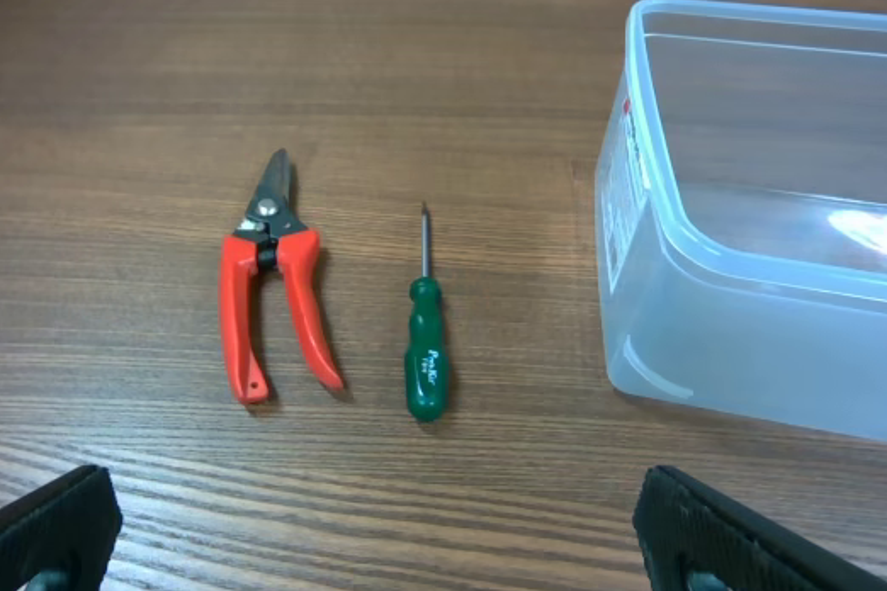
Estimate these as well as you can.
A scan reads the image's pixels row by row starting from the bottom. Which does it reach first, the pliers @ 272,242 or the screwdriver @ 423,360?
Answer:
the screwdriver
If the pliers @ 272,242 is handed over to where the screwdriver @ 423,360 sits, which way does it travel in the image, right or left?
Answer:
right
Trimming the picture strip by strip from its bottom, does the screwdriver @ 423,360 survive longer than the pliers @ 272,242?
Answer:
no
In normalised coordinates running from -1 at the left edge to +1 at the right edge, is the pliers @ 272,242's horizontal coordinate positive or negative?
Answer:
negative
